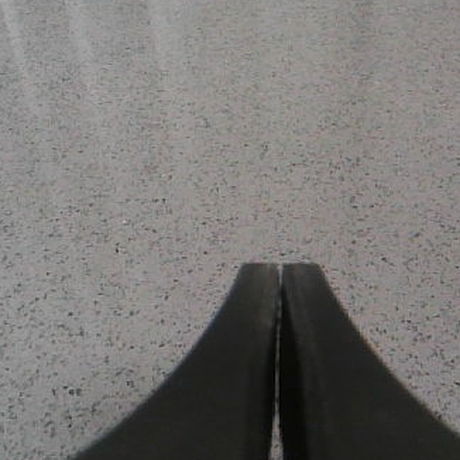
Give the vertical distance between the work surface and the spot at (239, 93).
0.0 cm
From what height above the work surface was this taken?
30.3 cm
